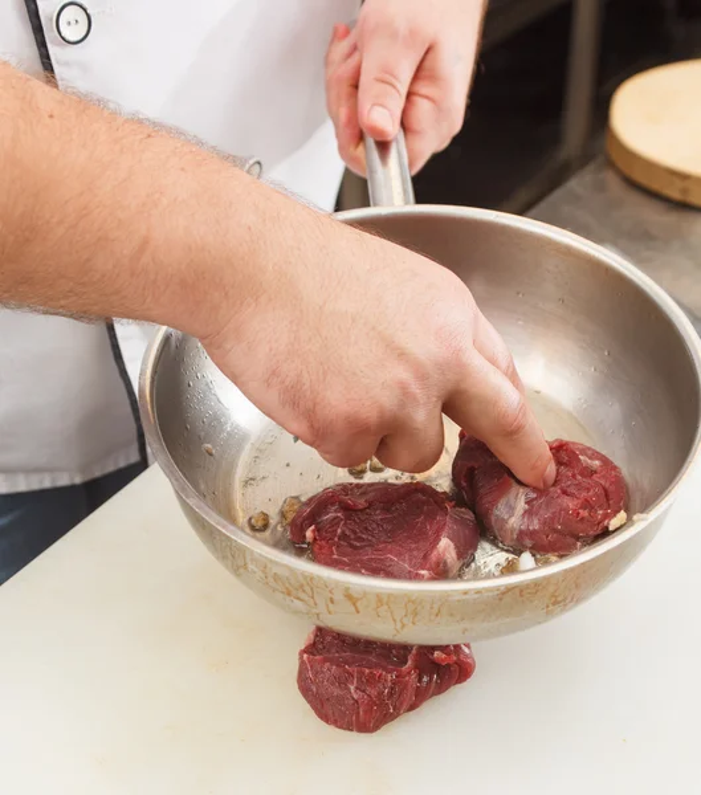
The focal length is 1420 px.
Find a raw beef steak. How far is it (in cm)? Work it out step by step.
Position in the image: (387, 530)
Opposite edges: (292, 521), (479, 539)
Apparent size = sqrt((479 - 292)^2 + (539 - 521)^2) = 188 px
Physical size: about 9.2 cm
Depth = focal length * physical size / apparent size = 1420 * 9.2 / 188 = 69.5 cm
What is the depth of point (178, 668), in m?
0.70
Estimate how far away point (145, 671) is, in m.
0.70
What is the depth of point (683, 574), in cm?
74.1
